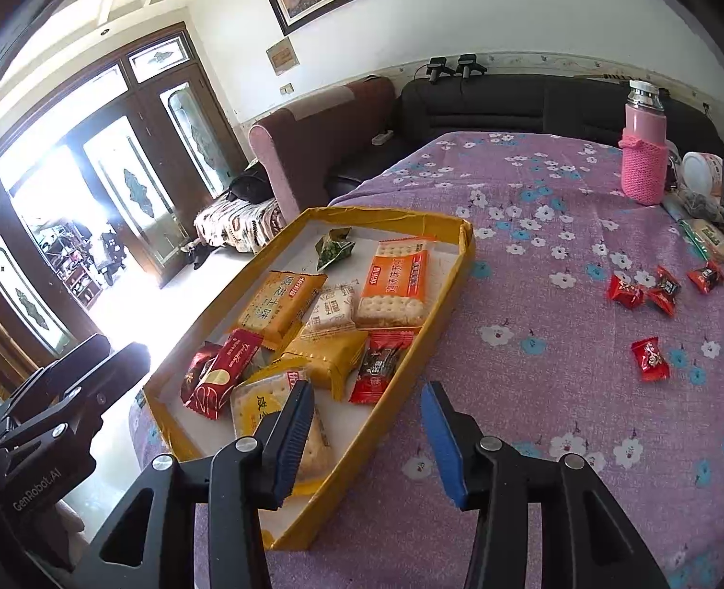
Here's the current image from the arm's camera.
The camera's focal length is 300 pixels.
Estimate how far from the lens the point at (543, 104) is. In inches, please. 38.2 in
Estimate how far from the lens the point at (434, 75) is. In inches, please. 49.2 in
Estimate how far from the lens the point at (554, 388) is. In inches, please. 6.7 in
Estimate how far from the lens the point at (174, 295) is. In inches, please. 90.9 in
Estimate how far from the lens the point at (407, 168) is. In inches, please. 20.1 in
